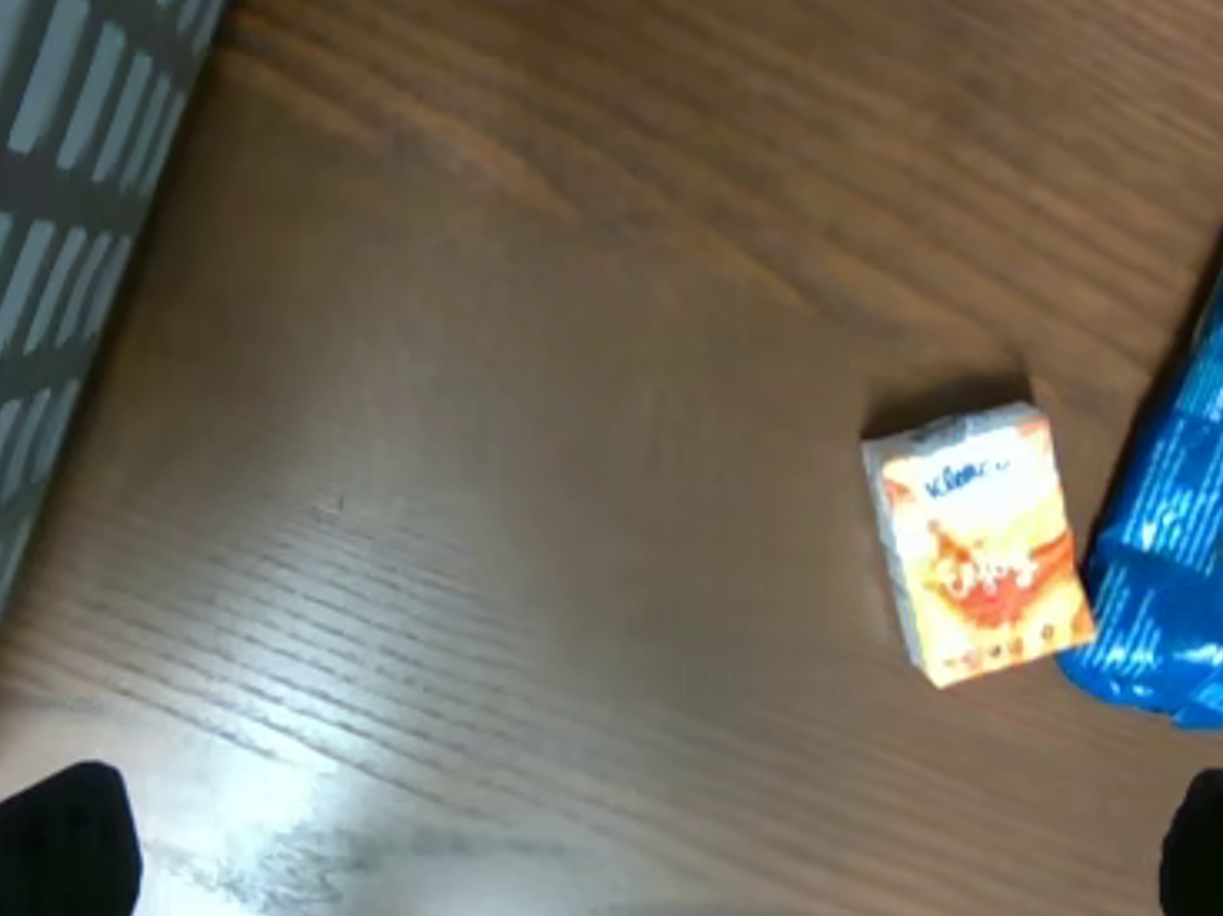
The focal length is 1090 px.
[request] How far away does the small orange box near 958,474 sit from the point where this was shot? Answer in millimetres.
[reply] 312 millimetres.
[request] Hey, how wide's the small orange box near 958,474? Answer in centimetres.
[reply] 5.6 centimetres.
